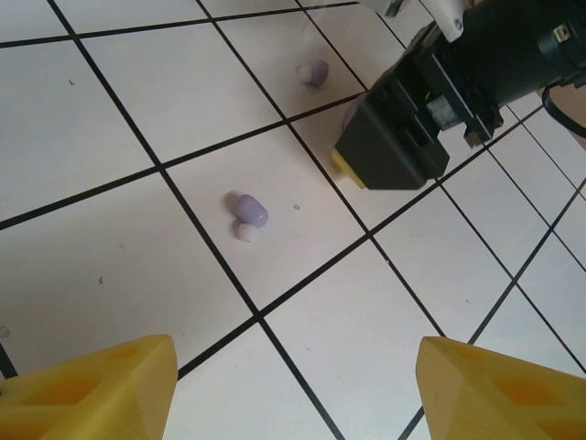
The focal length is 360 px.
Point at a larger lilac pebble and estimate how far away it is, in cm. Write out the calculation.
Position in the image: (251, 213)
Edge pixels: (238, 200), (263, 225)
Size in the image = √((263 - 238)² + (225 - 200)²) = 35 px
Actual size ≈ 2.0 cm
Distance = focal length × actual size / size in the image = 360 × 2.0 / 35 = 20.6 cm
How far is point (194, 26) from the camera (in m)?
0.26
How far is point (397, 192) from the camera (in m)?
0.28
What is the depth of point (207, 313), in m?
0.18
